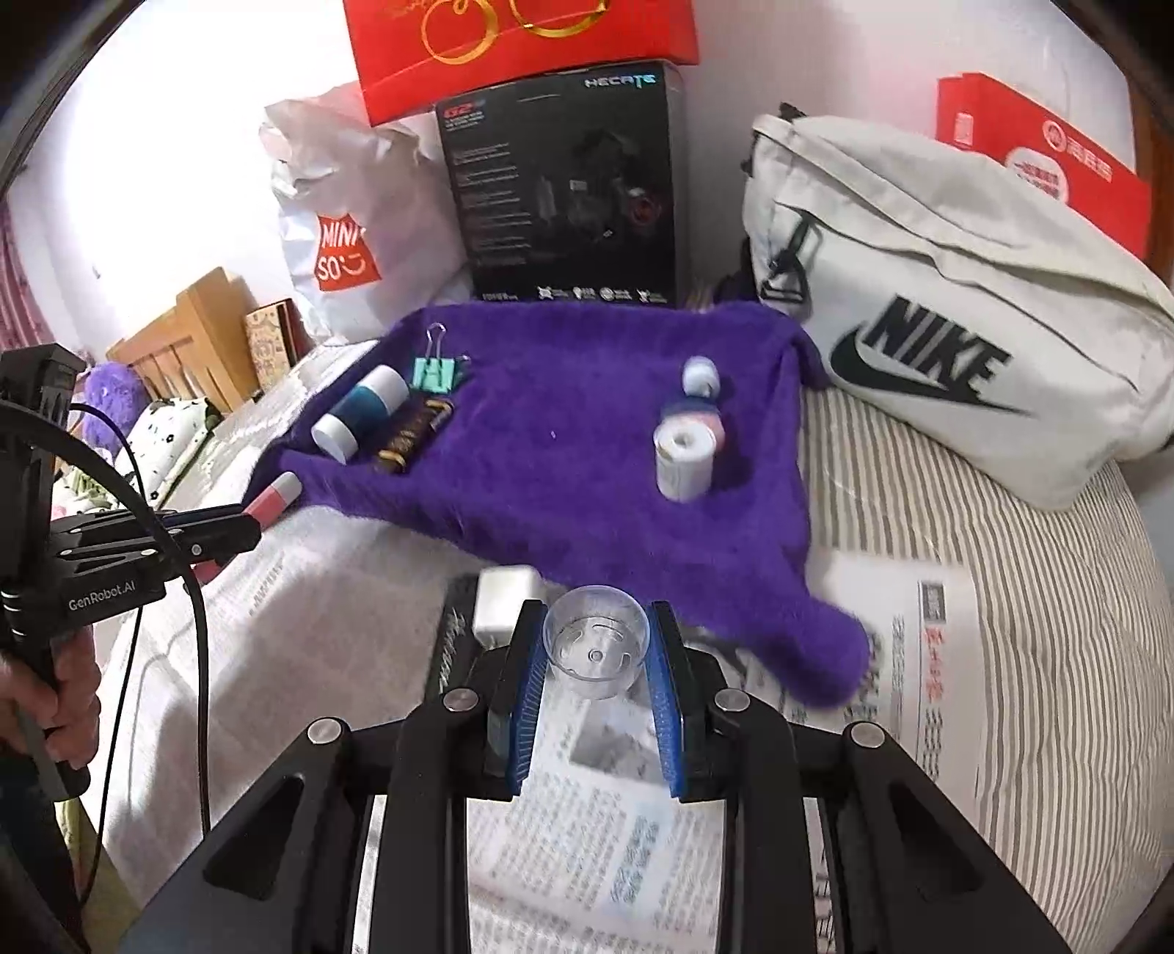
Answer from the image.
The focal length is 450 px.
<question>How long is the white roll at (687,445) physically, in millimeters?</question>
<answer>42</answer>
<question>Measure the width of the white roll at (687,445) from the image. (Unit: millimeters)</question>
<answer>28</answer>
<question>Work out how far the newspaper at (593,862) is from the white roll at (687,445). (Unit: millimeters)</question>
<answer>192</answer>
